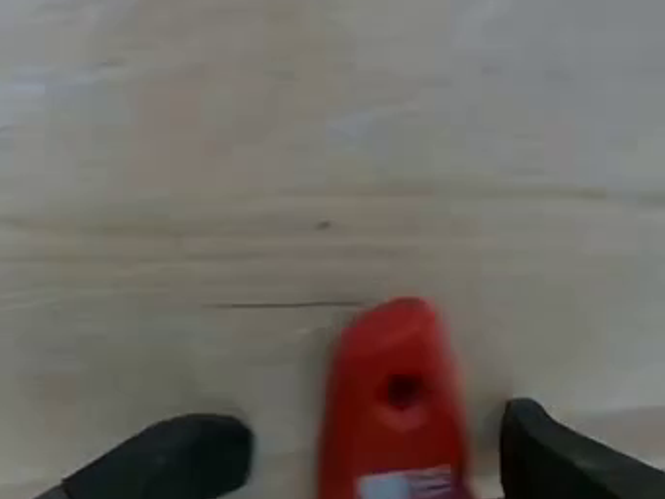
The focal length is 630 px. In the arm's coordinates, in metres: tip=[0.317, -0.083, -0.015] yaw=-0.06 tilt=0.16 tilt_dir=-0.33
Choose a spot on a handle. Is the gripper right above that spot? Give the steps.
Handle: at (392, 480)
Spot straight below the gripper: (357, 435)
Gap right in the image ≈ 0.003 m
Gap up in the image ≈ -0.001 m
Image right, in the arm's axes = (cos(yaw), sin(yaw)) = (cos(-0.06), sin(-0.06)) = (0.998, -0.060)
Image up, in the arm's axes = (-sin(yaw), cos(yaw)) = (0.060, 0.998)
Move = gap right * image right + gap up * image up = 0.003 * (0.998, -0.060) + (-0.001) * (0.060, 0.998) = (0.003, -0.001) m
New position = tip + move = (0.317, -0.083) + (0.003, -0.001) = (0.320, -0.084) m
Distance to move = sqrt(0.003^2 + (-0.001)^2) = 0.003 m
Lined up (within 0.02 m)? 0.003 < 0.02, so yes
